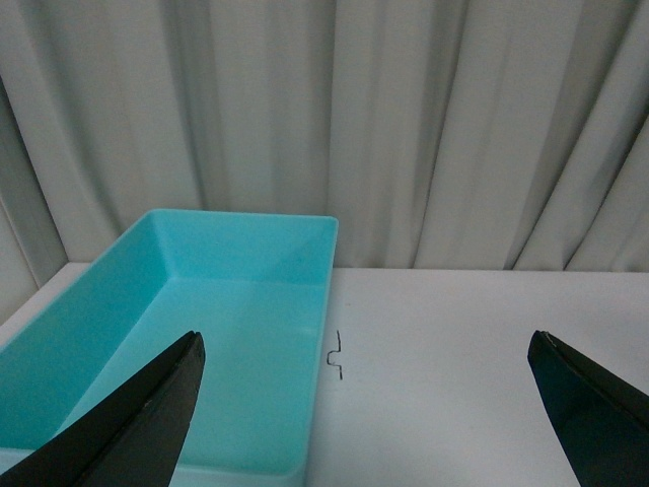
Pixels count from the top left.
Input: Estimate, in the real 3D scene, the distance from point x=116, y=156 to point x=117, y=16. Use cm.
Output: ~16.2 cm
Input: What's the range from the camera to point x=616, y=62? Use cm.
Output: I'd estimate 42.9 cm.
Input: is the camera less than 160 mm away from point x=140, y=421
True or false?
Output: true
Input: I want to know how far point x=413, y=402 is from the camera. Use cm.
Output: It's roughly 39.3 cm from the lens.
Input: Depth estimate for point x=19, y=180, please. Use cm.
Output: Its depth is about 49.6 cm.
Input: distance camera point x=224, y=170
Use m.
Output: Roughly 0.508 m from the viewpoint.
